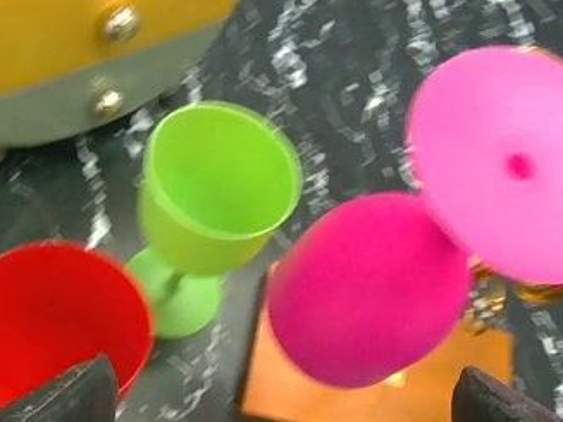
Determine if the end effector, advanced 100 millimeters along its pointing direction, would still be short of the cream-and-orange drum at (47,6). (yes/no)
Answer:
Yes.
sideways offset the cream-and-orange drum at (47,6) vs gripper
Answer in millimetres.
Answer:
134 millimeters to the left.
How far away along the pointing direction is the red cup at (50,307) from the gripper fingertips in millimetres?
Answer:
Approximately 134 millimeters.
